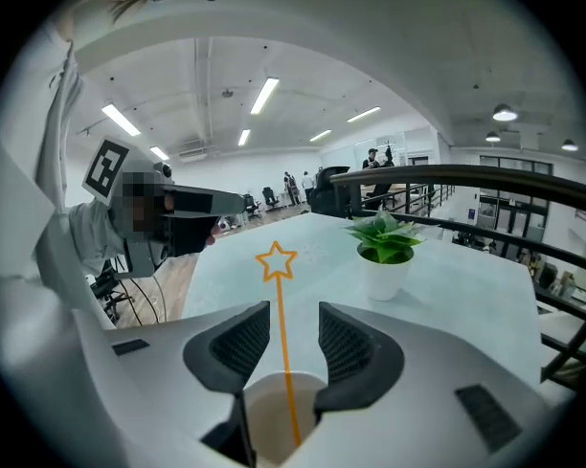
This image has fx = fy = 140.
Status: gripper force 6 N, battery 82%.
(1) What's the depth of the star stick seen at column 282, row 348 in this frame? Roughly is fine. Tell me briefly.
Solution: Somewhere near 20 centimeters.
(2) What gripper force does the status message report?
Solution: The reported gripper force is 6 N.
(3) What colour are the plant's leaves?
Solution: The plant's leaves are green.
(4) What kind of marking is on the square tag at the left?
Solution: A black and white blocky pattern
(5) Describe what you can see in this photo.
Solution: A gripper is reaching over a pale table in a large, bright indoor space, with a potted plant on the table. Another handheld device is on the left, and a dark railing runs along the right. A few people and some chairs are visible in the background.
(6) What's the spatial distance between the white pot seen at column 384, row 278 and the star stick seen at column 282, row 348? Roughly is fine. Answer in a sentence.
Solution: My estimate is 21 centimeters.
